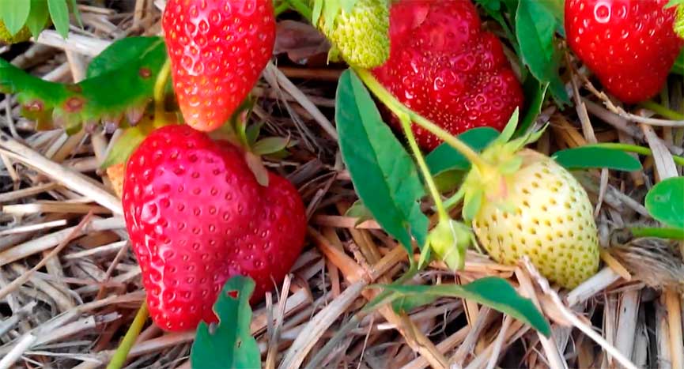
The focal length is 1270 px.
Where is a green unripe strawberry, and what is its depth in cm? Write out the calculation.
Pixel: (537, 216)
Edge pixels: (483, 153), (591, 275)
Size in pixels = sqrt((591 - 483)^2 + (275 - 153)^2) = 163 px
True size: about 3.7 cm
Distance = focal length * true size / size in pixels = 1270 * 3.7 / 163 = 28.8 cm
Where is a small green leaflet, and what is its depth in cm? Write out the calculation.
Pixel: (379, 164)
Edge pixels: (340, 77), (419, 246)
Size in pixels = sqrt((419 - 340)^2 + (246 - 77)^2) = 187 px
True size: about 4.2 cm
Distance = focal length * true size / size in pixels = 1270 * 4.2 / 187 = 28.5 cm
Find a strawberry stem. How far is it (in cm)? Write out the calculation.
Pixel: (418, 118)
Edge pixels: (353, 69), (488, 167)
Size in pixels = sqrt((488 - 353)^2 + (167 - 69)^2) = 167 px
True size: about 3.9 cm
Distance = focal length * true size / size in pixels = 1270 * 3.9 / 167 = 29.7 cm
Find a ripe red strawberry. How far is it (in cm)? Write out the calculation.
Pixel: (205, 223)
Edge pixels: (160, 128), (252, 300)
Size in pixels = sqrt((252 - 160)^2 + (300 - 128)^2) = 195 px
True size: about 4.7 cm
Distance = focal length * true size / size in pixels = 1270 * 4.7 / 195 = 30.6 cm
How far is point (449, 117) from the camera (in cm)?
32.9
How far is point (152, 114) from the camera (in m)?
0.326
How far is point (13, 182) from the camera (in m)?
0.363
